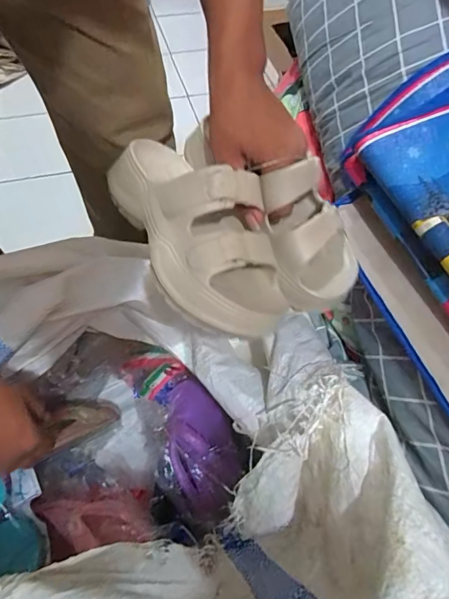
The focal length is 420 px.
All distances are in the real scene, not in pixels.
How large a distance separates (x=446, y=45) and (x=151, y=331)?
1.614 ft

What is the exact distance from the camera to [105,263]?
54.5 centimetres

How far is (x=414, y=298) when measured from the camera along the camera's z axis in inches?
15.86

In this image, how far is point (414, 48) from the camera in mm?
466

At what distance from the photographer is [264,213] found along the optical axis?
1.188 ft

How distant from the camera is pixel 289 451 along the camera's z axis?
38.2 centimetres

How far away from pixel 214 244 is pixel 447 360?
23.5 centimetres

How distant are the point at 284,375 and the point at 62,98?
1.391ft

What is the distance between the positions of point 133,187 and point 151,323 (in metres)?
0.277

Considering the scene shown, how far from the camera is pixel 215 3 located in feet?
1.079

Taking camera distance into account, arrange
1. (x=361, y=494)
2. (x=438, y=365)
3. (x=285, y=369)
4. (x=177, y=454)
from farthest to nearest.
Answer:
(x=177, y=454) > (x=285, y=369) > (x=438, y=365) > (x=361, y=494)

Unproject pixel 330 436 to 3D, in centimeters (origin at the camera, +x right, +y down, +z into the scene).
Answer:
(9.5, 12.2, 37.7)

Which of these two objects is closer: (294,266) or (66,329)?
(294,266)

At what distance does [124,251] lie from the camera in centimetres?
54.7

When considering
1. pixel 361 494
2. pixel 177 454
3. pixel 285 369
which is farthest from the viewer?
pixel 177 454

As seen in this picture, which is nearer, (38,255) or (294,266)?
(294,266)

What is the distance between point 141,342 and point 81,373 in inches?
4.22

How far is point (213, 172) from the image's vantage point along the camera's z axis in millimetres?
326

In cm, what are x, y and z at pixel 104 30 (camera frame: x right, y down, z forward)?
(-12.5, -27.8, 43.8)

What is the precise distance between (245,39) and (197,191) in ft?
0.423

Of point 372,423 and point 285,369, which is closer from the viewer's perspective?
point 372,423

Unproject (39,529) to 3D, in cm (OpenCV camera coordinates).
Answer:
(-22.2, 27.6, 50.7)

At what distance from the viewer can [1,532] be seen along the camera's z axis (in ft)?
1.644
